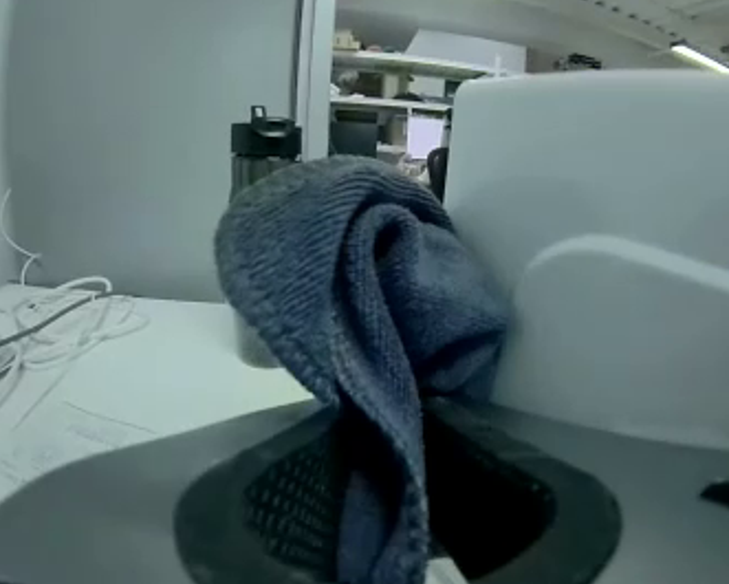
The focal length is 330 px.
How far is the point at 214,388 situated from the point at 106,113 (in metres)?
0.443

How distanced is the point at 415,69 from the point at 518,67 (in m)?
1.384

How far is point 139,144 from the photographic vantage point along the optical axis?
1.406 feet

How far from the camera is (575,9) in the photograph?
7.689ft

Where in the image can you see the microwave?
(714, 232)

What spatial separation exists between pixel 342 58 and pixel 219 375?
310.4 cm

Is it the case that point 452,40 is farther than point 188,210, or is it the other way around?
point 452,40

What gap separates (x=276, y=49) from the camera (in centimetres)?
41.3

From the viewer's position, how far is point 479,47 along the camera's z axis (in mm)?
3062

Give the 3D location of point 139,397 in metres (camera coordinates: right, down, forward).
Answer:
(-0.219, 0.109, 0.297)

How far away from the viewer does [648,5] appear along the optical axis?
195.9 centimetres

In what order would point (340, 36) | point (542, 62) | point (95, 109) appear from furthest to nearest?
point (542, 62) > point (340, 36) > point (95, 109)

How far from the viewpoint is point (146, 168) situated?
446 mm

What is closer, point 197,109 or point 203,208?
point 197,109

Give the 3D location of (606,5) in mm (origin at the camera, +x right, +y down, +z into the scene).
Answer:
(2624, -3008, 2248)

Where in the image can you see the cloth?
(362,314)

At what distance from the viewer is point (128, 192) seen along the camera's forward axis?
0.454 metres

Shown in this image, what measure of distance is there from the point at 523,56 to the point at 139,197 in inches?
165.09

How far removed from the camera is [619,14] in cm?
231.4
